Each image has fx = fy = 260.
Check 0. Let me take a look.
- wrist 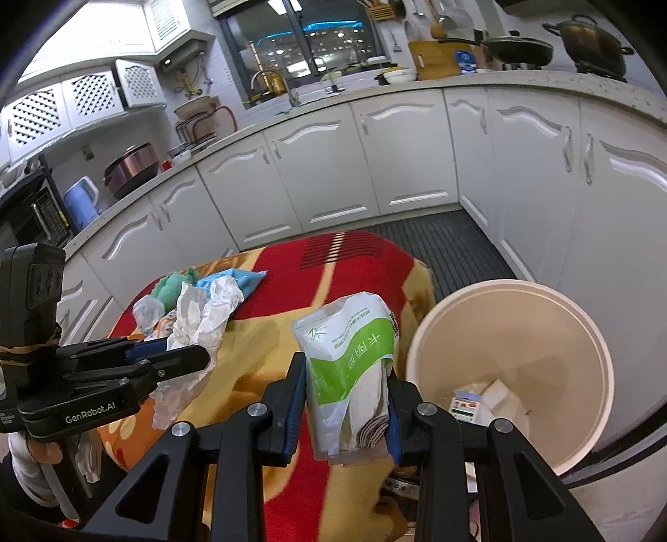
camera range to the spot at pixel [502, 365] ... 37.9 centimeters.
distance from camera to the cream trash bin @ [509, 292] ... 29.7 centimeters.
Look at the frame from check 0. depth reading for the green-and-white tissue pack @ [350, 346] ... 10.8 centimeters.
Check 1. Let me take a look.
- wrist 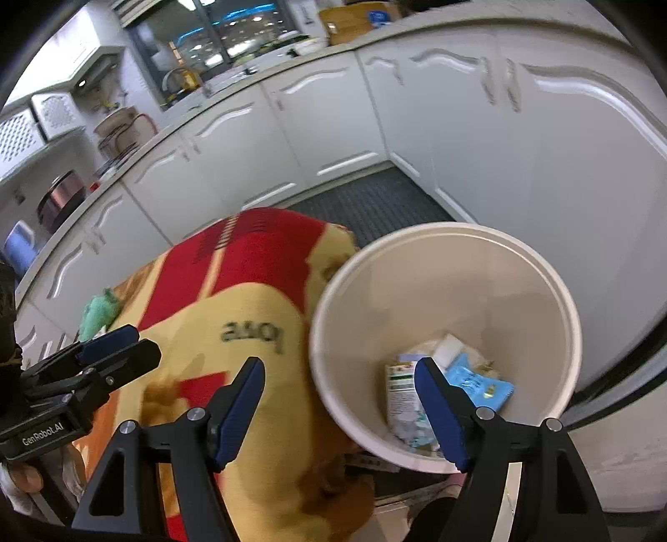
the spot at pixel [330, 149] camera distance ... 116.3 centimeters.
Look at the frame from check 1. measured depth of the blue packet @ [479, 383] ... 31.5 centimeters.
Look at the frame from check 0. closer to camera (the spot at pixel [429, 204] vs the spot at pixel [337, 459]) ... The spot at pixel [337, 459].
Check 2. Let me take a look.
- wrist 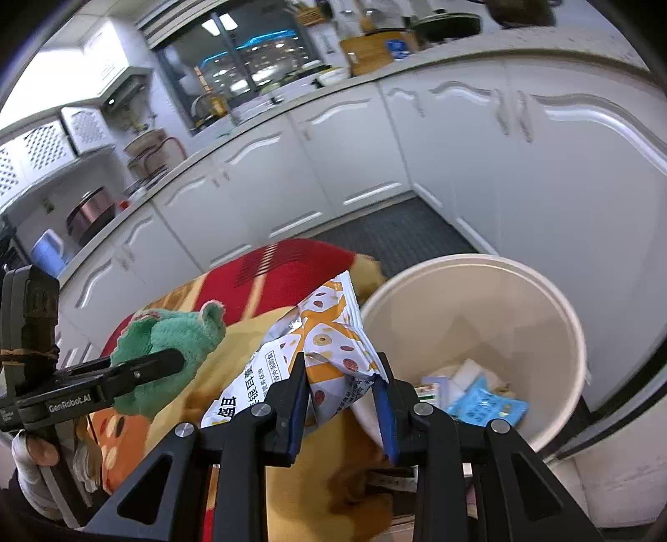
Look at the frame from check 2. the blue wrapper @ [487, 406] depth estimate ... 31.5 centimeters.
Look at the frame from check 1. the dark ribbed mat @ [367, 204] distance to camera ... 113.8 centimeters.
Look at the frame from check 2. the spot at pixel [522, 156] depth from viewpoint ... 37.1 centimeters.
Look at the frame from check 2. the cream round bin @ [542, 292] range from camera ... 23.1 centimeters.
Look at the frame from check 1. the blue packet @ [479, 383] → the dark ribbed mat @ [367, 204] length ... 99.1 centimeters.
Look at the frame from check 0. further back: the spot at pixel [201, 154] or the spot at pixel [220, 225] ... The spot at pixel [220, 225].
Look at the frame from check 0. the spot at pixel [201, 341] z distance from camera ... 15.4 centimeters.
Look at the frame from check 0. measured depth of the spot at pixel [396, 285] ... 32.1 centimeters.
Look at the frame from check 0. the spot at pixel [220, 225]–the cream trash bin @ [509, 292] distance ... 151.6 centimeters.
